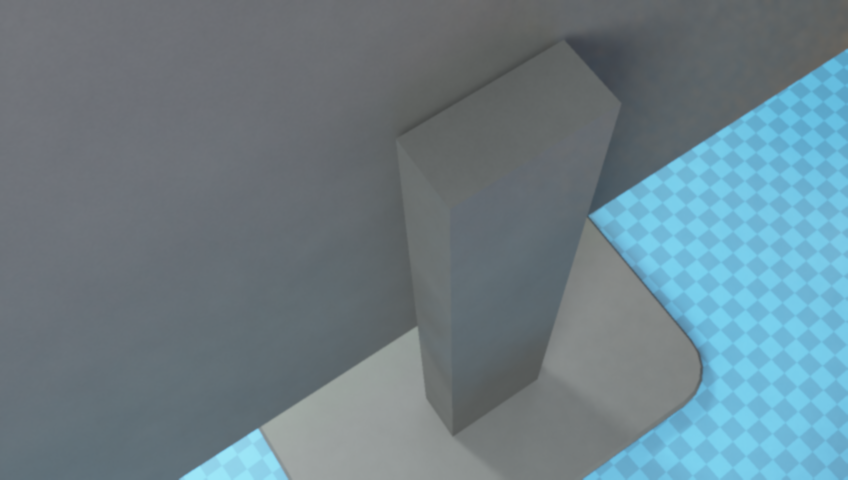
Q: How far back from the lens is point column 539, row 133? Answer in a sentence.
A: It's 239 millimeters away.
Q: is point column 313, row 324 further away than 500 millimeters from cam
A: No.
Q: Along the optical axis, what's the offset from point column 126, row 291 to point column 387, row 337? Tell me briefly.
A: 148 millimeters, approximately.
Q: distance camera point column 343, row 392
Tell me briefly.
A: Maybe 489 millimeters.
Q: What's the camera's distance to point column 644, row 196? Answer in a sentence.
A: I'd say 542 millimeters.
